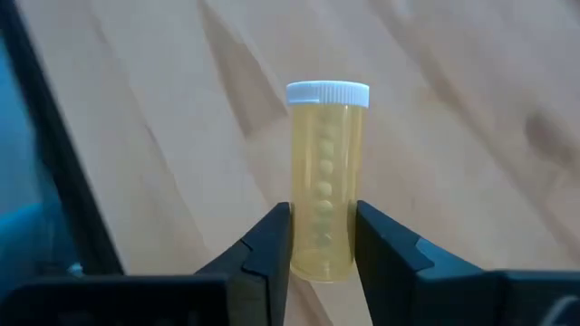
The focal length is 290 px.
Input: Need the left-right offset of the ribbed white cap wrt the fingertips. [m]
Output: left 0.006
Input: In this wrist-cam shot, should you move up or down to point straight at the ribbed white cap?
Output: up
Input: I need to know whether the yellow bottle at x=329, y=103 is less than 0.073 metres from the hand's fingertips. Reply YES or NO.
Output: YES
